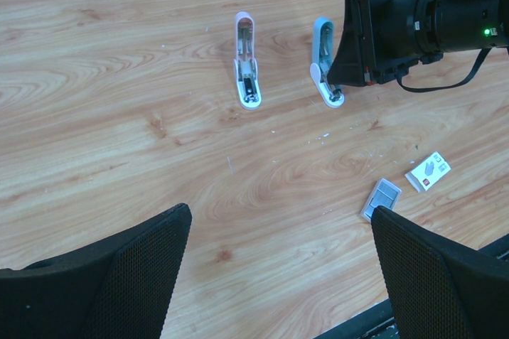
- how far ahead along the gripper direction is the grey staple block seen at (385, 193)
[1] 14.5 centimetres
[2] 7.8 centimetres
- [1] 14.5 centimetres
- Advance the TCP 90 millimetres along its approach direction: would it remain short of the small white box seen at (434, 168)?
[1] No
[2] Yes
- [2] Yes
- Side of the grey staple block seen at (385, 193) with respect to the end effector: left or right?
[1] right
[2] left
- [1] right
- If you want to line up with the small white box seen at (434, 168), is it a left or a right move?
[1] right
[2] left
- [1] right
